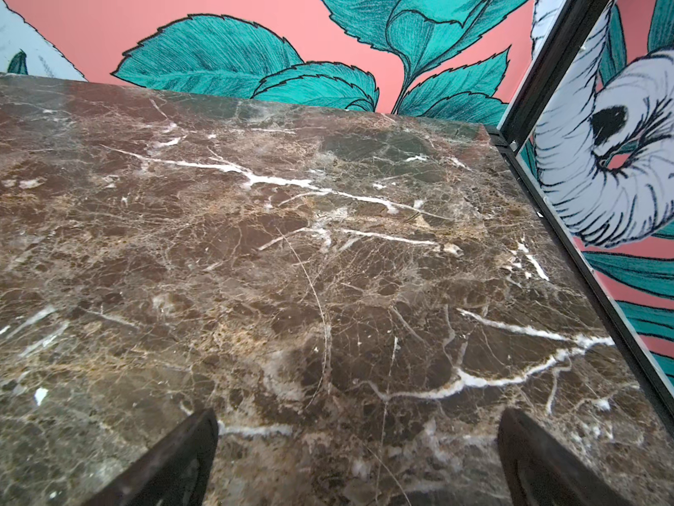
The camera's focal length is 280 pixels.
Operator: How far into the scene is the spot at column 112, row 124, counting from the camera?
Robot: 306 millimetres
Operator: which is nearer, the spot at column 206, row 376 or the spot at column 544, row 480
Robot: the spot at column 544, row 480
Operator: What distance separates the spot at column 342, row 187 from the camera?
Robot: 277 millimetres
